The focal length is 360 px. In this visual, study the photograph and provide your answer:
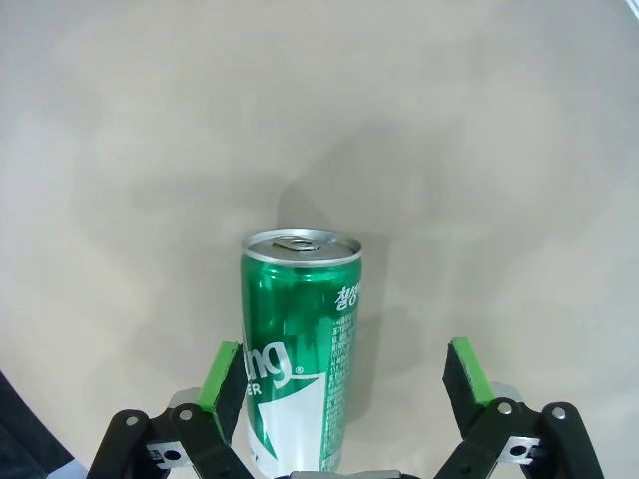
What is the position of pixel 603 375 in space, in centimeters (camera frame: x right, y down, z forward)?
(19.2, 8.8, 17.8)

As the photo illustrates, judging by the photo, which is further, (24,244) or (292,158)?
(24,244)

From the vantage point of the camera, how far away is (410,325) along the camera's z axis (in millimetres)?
184

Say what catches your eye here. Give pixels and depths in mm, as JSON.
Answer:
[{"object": "can", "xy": [301, 340], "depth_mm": 138}]

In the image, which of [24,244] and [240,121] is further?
[24,244]

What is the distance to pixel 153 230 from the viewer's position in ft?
0.620

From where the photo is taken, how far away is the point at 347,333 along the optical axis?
149mm

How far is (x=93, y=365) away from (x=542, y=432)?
27.7 cm

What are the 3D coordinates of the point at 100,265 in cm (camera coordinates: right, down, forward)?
(-13.8, 1.3, 20.1)

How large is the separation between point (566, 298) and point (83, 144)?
0.975 feet

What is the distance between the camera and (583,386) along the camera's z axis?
18.2 cm

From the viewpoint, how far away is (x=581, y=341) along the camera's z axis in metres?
0.174

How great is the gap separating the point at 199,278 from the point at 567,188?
0.204 metres

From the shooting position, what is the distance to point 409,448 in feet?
0.680

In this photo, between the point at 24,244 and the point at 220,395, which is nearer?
the point at 220,395

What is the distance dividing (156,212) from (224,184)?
0.045m

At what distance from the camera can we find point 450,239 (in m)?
0.170

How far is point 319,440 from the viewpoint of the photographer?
15.6 cm
